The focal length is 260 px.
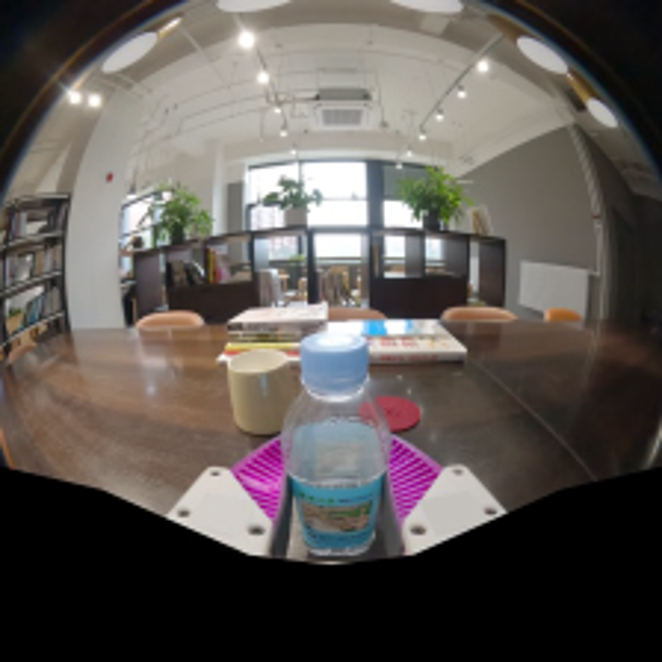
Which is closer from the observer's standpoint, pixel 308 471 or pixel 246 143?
pixel 308 471

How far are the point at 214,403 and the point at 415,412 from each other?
0.309 meters

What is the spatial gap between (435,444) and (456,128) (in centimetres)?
650.7

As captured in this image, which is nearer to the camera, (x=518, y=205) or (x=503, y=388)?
(x=503, y=388)

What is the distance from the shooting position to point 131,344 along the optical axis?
67.9cm

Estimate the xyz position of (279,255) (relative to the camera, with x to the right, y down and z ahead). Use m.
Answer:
(-1.199, -1.700, 5.656)

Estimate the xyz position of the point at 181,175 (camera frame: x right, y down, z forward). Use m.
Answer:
(-3.678, -3.781, 4.643)

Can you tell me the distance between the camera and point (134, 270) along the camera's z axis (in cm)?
167.3

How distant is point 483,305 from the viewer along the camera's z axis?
71.49 inches

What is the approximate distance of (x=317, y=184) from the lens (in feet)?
18.185

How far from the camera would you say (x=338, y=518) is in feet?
0.367

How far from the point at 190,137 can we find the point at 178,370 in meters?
6.385

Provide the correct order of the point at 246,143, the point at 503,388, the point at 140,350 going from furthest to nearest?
the point at 246,143 > the point at 140,350 > the point at 503,388

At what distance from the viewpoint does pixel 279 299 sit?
1840mm

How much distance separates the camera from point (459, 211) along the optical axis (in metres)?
1.669

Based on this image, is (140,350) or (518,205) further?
(518,205)

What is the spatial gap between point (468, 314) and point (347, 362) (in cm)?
99.6

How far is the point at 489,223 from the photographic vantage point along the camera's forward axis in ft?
5.401

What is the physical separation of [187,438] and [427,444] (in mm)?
304

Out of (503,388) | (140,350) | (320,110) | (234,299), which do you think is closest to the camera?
(503,388)

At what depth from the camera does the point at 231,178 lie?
5331 mm

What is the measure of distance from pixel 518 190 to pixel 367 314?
4267mm

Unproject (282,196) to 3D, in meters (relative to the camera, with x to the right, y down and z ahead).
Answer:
(-0.375, -1.011, 1.748)
